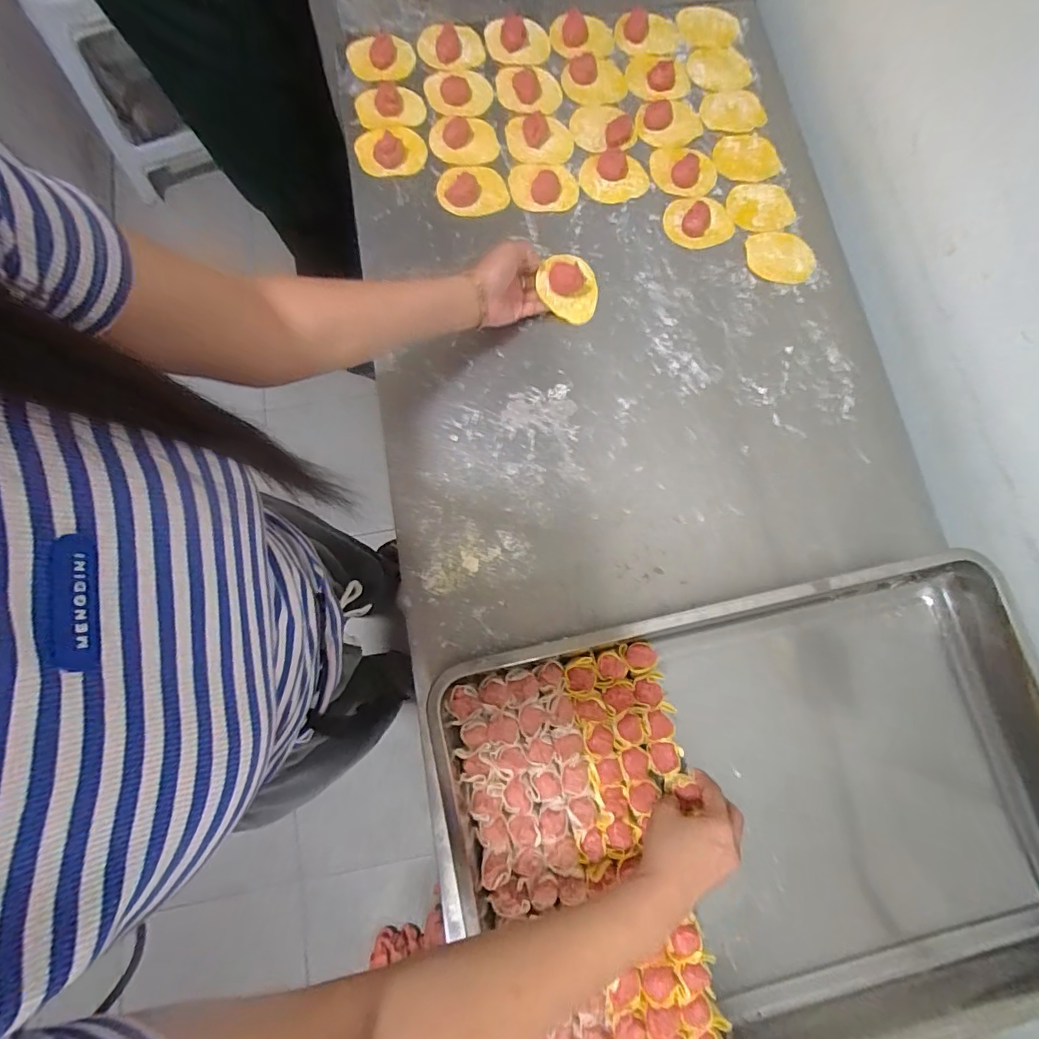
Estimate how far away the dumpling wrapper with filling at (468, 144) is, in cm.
65.3
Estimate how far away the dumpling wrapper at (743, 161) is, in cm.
67.2
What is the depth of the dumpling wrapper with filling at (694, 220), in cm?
64.5
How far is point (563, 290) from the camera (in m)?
0.59
